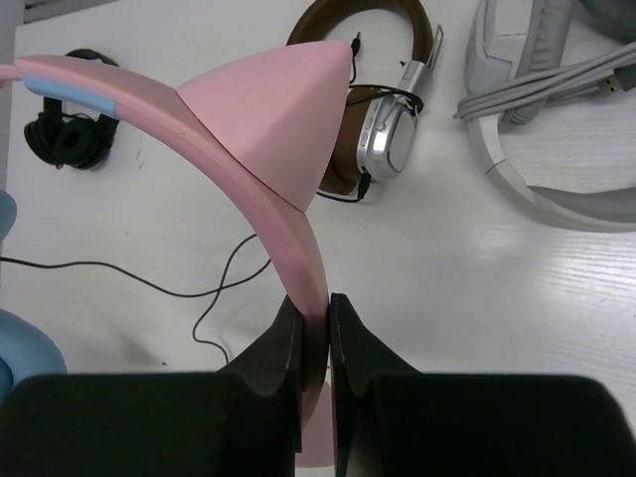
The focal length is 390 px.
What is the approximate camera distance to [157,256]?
0.505m

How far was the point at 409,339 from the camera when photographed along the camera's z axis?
1.151 ft

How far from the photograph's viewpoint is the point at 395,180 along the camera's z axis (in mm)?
358

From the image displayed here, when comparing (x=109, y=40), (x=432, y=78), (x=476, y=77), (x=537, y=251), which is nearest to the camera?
(x=476, y=77)

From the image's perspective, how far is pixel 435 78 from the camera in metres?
0.342

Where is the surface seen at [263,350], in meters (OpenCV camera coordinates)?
(-0.014, 0.024, 0.089)

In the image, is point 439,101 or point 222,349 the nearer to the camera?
point 439,101

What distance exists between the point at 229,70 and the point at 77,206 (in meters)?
0.595

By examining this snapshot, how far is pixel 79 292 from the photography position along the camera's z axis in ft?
1.915

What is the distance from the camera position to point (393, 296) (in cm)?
35.9

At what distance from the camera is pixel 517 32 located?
0.230 metres

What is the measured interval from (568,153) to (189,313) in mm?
426

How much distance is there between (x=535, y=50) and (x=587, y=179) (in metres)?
0.114

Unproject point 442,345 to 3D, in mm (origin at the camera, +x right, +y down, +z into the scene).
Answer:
(102, 88, 338)

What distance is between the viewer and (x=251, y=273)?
0.434 m

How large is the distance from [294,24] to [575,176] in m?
0.310

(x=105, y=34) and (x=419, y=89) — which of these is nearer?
(x=419, y=89)

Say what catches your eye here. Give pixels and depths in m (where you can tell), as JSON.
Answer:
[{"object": "grey cable", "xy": [537, 87]}, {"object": "cat ear", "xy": [282, 115], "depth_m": 0.103}, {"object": "pink headband", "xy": [248, 149], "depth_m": 0.100}]
